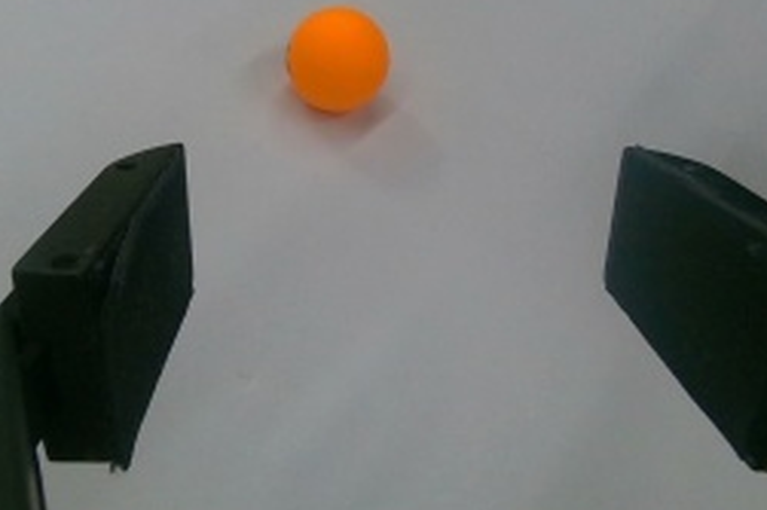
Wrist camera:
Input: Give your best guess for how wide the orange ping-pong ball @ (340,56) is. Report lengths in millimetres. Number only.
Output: 38
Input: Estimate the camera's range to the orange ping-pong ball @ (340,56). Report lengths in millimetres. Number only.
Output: 245
